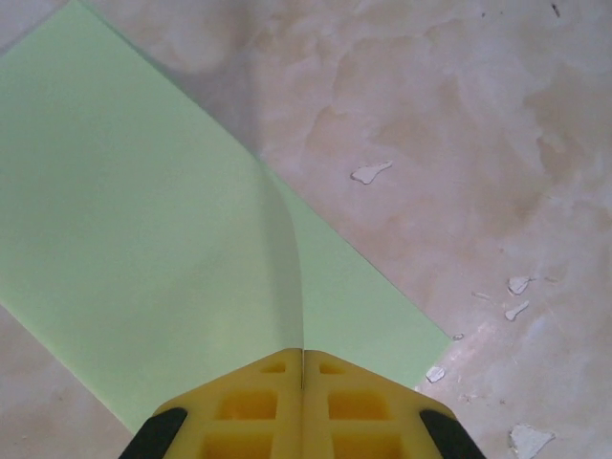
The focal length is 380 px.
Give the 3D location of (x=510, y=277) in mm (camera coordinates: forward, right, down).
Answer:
(144, 81, 17)

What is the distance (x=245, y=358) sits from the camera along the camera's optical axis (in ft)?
0.436

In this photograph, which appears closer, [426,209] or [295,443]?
[295,443]

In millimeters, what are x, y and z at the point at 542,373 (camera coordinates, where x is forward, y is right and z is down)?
(140, 92, 53)

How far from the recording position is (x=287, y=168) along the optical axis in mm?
143

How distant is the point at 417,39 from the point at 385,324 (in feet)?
0.381

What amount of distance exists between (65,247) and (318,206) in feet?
0.303

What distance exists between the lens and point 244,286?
0.447 feet

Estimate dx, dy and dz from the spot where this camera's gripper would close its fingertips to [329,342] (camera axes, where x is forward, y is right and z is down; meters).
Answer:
(0.042, 0.010, 0.005)

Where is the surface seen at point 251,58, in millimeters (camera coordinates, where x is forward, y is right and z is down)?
(148, -19, -69)

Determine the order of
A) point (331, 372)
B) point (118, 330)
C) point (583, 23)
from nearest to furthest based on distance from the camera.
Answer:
point (331, 372) → point (118, 330) → point (583, 23)

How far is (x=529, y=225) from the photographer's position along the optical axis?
0.148m

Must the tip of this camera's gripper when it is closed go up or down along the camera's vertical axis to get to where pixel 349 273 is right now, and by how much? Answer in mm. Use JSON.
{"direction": "up", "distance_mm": 19}

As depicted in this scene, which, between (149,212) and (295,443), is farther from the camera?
(149,212)

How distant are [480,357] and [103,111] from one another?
16.9cm

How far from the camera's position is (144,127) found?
14.1cm

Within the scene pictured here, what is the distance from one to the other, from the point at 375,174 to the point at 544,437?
11.6 centimetres

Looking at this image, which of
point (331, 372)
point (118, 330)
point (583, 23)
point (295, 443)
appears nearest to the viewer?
point (295, 443)

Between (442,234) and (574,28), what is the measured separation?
0.111m

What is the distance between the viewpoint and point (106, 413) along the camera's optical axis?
0.416ft

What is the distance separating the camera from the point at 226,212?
13.9 centimetres

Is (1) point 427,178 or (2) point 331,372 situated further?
(1) point 427,178

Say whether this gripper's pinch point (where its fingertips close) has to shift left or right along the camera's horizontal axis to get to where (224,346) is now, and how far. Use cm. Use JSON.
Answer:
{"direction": "left", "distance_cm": 2.7}

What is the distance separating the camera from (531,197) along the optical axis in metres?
0.149

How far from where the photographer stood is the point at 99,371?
5.06 inches

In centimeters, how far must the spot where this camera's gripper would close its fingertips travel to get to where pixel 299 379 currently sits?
1.9
